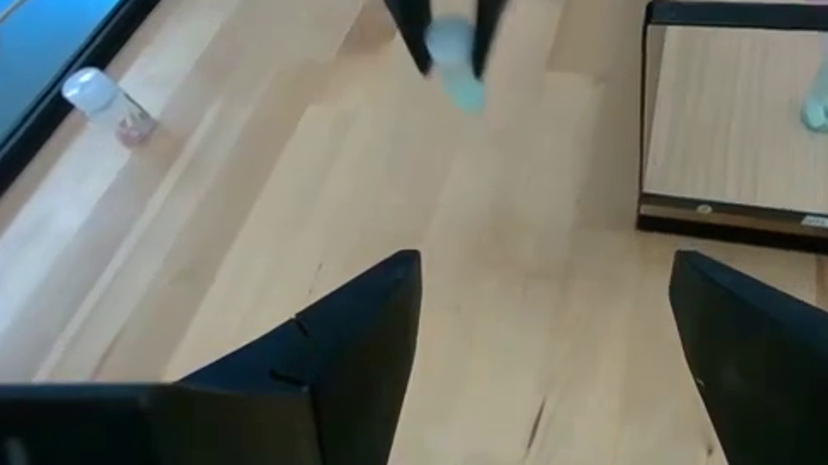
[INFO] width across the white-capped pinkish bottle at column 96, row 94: 3.4 centimeters
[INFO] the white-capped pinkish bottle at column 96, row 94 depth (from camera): 43.2 centimeters
